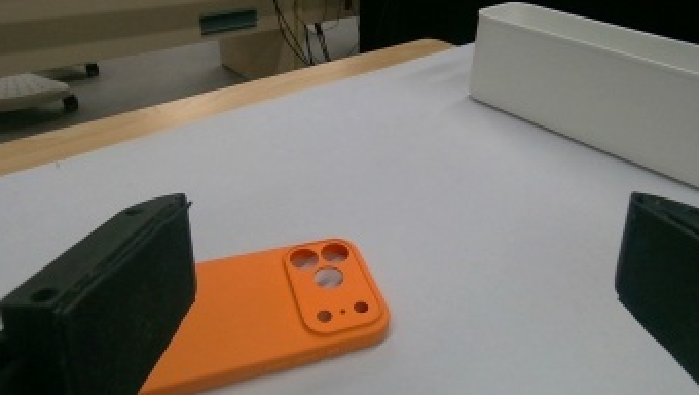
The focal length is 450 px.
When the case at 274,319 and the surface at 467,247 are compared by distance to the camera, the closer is the case at 274,319.
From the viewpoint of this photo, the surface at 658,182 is 38 centimeters away.
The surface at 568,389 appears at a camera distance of 22 centimeters.
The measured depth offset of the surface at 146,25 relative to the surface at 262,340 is 111 centimeters.
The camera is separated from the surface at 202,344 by 22 centimeters.
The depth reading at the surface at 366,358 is 23 centimeters.
